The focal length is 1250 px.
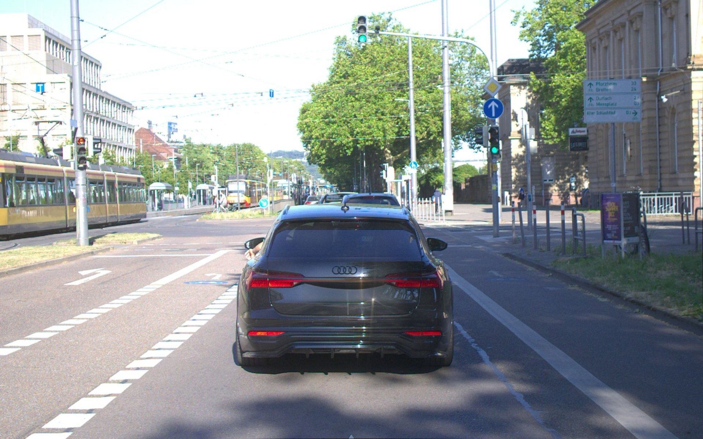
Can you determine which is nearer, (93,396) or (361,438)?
(361,438)

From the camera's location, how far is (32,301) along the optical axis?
56.3 ft

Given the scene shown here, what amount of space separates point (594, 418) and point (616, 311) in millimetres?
7293

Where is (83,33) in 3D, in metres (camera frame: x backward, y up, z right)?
(-36.16, 5.21, -7.65)

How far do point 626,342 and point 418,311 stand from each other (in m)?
3.48

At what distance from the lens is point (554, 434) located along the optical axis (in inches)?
313

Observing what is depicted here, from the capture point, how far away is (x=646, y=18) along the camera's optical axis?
5669cm

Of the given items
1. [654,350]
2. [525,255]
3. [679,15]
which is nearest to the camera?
[654,350]

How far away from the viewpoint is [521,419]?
28.1 ft

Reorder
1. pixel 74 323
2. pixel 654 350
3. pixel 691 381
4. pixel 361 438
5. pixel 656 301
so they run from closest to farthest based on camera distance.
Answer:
1. pixel 361 438
2. pixel 691 381
3. pixel 654 350
4. pixel 74 323
5. pixel 656 301

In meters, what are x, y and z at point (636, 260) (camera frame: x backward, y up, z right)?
(-21.41, -0.77, 4.91)

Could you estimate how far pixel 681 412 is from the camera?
344 inches

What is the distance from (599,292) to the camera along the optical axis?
60.6 feet

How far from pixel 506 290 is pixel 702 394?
9.29m

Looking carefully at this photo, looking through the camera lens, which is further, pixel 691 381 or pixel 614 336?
pixel 614 336

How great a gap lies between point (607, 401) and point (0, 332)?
7077mm

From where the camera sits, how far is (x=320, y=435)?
783cm

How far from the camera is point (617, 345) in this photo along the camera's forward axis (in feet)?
40.5

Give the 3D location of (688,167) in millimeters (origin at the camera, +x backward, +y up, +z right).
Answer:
(-53437, 2024, 14432)

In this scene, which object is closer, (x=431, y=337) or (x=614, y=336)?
(x=431, y=337)

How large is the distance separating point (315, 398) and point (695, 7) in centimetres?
4482

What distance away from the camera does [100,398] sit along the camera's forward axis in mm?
9261

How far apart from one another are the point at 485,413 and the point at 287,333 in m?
1.86
